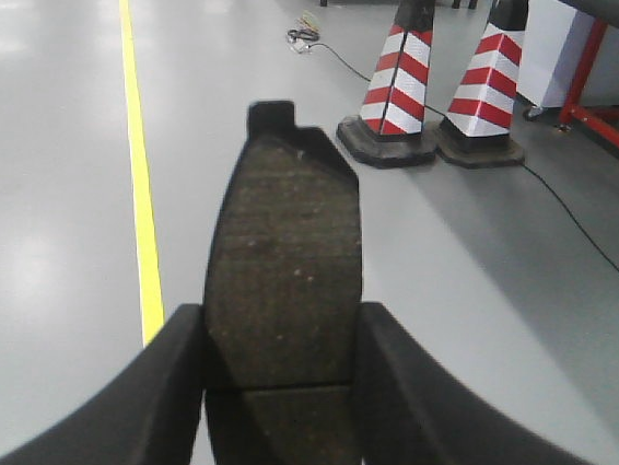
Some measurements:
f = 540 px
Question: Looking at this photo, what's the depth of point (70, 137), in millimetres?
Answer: Approx. 2047 millimetres

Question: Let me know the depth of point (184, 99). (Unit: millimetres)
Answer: Approx. 2425 millimetres

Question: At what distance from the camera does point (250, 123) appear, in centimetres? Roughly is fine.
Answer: Approx. 12 centimetres

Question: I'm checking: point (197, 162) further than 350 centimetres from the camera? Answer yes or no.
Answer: No

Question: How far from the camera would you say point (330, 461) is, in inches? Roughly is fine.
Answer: Approx. 4 inches

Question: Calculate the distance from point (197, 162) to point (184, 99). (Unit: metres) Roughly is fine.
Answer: Approx. 0.56 metres

